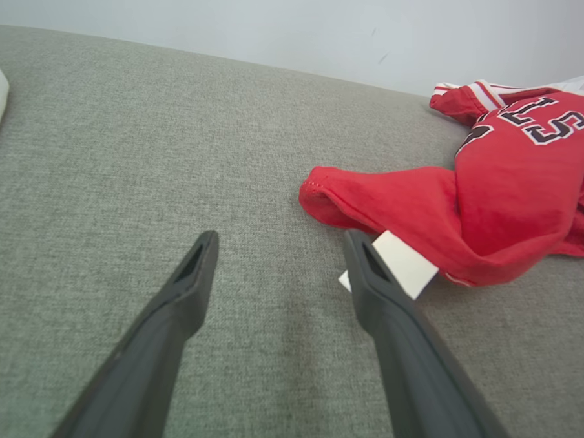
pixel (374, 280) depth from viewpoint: 8.3 cm
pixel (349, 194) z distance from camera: 14.9 cm
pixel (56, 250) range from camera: 12.1 cm
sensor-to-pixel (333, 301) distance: 14.0 cm
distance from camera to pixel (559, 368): 15.1 cm
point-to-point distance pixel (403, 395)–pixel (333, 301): 7.6 cm
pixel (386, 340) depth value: 7.4 cm
